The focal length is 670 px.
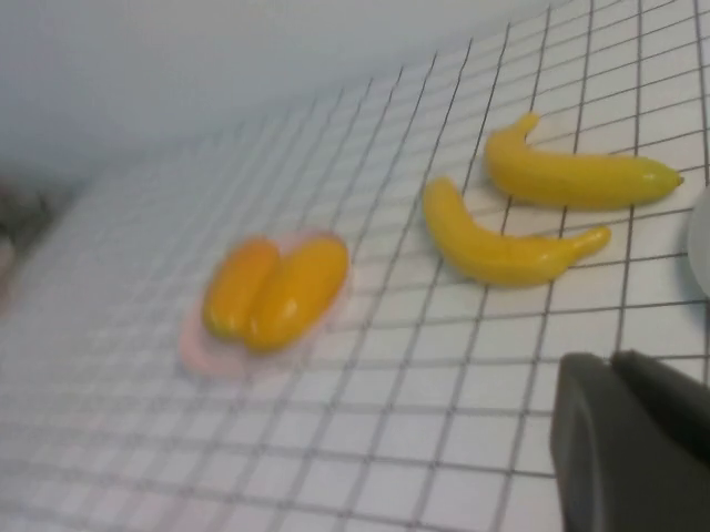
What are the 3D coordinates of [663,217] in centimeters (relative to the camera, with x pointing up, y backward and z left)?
(4.1, -44.4, -20.3)

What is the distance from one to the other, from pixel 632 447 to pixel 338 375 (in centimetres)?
46.0

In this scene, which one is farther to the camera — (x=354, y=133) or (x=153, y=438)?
(x=354, y=133)

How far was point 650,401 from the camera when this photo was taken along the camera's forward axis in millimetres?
97

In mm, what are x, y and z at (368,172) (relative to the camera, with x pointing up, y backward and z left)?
(121, -751, -18)

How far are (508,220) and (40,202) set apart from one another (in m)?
1.103

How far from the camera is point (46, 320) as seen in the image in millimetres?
1083

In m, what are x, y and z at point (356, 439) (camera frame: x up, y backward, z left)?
(-0.114, -0.482, -0.003)

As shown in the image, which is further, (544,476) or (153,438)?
(153,438)

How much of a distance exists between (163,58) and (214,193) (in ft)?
0.659

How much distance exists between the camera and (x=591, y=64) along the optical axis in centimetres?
60.9

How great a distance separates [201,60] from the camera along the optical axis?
0.939 metres

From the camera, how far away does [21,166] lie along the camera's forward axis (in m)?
1.226

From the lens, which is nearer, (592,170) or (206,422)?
(592,170)

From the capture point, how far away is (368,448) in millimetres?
471

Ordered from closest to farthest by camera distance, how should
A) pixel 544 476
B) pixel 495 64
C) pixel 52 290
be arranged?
pixel 544 476, pixel 495 64, pixel 52 290

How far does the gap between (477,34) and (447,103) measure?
0.119 metres

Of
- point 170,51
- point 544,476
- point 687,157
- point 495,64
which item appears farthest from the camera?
point 170,51

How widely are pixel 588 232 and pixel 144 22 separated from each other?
0.706m

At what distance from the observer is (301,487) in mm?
487

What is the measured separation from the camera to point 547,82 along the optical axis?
637 millimetres

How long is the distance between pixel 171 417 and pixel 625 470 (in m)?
0.622

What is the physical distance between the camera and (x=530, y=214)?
531mm
